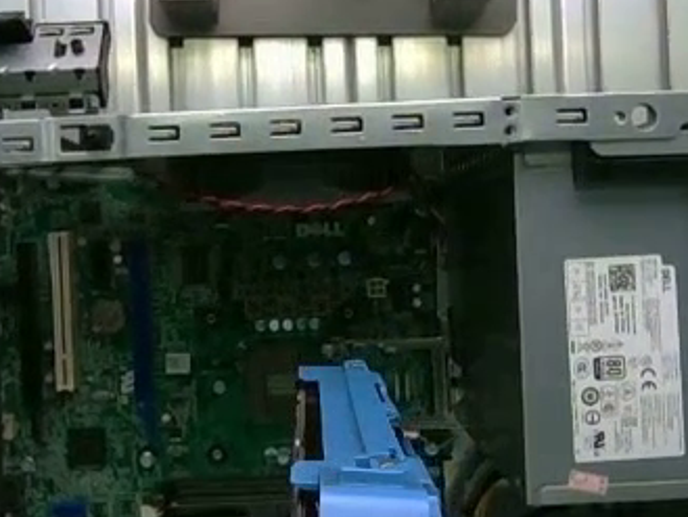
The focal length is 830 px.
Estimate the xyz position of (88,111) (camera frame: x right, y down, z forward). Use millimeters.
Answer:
(-108, -62, 342)

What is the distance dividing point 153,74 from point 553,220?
256mm

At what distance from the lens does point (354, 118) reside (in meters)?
0.299

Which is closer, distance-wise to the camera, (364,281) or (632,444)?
(632,444)

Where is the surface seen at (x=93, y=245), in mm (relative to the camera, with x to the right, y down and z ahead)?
(-137, -7, 446)

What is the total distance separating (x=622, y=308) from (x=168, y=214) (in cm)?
24.4

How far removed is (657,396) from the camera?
323 millimetres

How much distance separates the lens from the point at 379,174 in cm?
43.4

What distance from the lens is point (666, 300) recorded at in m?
0.321

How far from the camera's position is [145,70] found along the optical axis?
1.529ft

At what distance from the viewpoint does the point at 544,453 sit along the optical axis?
1.054ft

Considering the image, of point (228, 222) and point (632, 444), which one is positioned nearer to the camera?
point (632, 444)

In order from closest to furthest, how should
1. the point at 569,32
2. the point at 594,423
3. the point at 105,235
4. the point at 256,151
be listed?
the point at 256,151 → the point at 594,423 → the point at 105,235 → the point at 569,32

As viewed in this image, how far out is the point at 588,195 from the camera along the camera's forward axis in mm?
319

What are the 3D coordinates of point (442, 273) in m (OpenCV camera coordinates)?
(0.053, 0.008, 0.457)

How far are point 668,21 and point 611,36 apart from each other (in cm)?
3.4

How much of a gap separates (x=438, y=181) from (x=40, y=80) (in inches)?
8.42

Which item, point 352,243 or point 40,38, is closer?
point 40,38

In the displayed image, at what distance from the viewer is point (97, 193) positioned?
448 mm

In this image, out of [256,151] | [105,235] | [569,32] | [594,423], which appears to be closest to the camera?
[256,151]

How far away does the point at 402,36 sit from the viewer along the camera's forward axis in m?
0.471

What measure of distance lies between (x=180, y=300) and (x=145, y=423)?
0.070m

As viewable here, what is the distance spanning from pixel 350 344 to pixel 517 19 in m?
0.209
